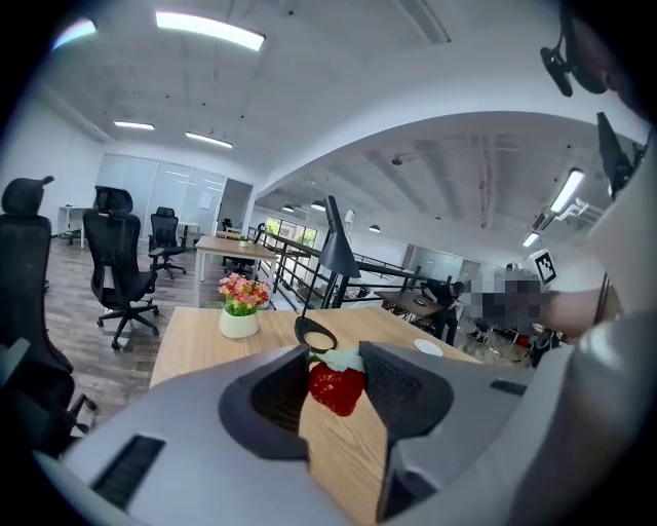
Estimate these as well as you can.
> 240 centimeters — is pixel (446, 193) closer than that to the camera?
No
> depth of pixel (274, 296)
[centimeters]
The camera is 235.5 centimeters from pixel (274, 296).
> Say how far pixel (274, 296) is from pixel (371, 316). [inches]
Around 72.5 inches.
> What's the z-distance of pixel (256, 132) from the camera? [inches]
It's roughly 122.2 inches from the lens.
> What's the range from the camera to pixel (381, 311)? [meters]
1.063 meters or so.
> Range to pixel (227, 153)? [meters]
I'd say 3.533 meters.
